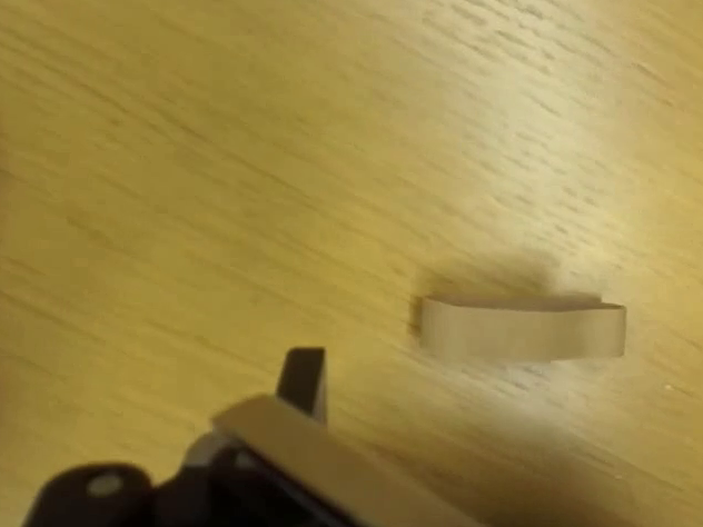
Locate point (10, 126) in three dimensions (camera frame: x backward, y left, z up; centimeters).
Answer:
(-20.7, 8.4, 3.4)

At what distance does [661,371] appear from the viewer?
0.23 meters

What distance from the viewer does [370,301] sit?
0.22 meters

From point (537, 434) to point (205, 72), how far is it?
134mm

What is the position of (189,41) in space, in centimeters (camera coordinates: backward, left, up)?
(-20.8, 4.1, 5.6)

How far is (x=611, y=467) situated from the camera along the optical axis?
0.764ft

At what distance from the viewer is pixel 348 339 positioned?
0.22 metres

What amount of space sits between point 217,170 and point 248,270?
0.03m

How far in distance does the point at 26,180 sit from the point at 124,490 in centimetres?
12.7

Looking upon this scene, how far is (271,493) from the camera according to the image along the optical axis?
0.11 meters

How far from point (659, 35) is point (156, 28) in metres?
0.13

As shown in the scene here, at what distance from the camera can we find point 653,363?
230mm

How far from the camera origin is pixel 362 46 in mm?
212

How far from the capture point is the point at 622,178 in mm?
223

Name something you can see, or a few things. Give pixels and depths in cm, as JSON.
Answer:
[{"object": "tan strip", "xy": [423, 523], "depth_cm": 9.1}]
